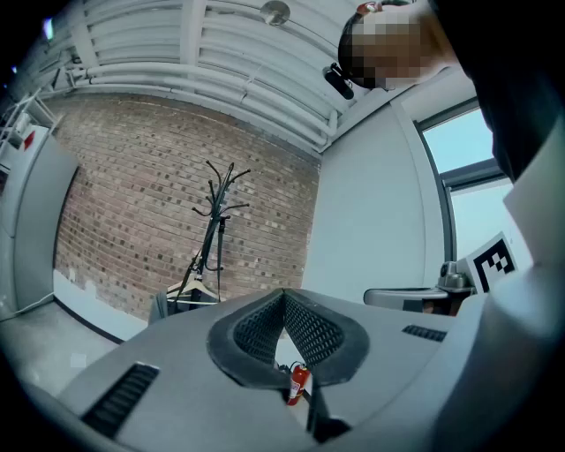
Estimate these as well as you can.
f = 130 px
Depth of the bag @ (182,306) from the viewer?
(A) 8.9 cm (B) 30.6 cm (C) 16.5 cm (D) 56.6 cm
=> D
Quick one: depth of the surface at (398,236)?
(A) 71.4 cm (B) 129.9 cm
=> A
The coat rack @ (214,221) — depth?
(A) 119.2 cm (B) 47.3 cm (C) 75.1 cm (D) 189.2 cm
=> C
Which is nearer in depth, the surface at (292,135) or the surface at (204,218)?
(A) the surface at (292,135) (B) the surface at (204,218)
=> B
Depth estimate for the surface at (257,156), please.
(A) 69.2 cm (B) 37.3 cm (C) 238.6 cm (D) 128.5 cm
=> D
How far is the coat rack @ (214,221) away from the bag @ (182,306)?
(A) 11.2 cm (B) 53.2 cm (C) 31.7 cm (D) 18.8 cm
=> B
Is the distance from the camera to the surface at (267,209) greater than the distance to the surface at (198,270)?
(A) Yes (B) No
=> A
